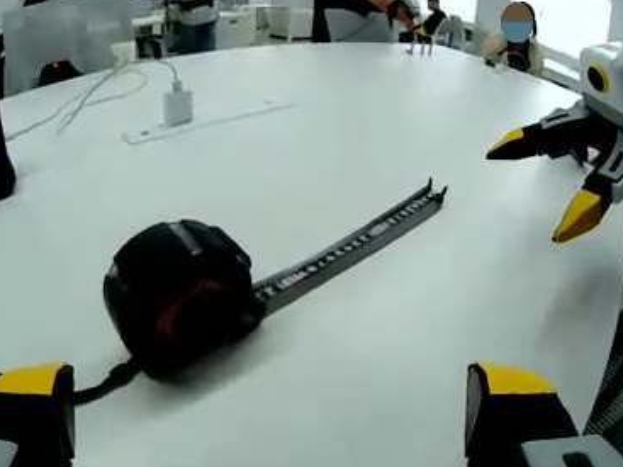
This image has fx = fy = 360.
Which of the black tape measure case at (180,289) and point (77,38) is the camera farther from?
point (77,38)
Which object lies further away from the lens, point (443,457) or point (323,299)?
point (323,299)
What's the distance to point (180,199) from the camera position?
around 360 millimeters
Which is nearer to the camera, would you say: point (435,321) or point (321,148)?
point (435,321)
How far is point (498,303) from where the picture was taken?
around 275 millimeters
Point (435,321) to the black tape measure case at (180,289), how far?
around 190 millimeters
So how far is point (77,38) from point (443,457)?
around 1277 millimeters
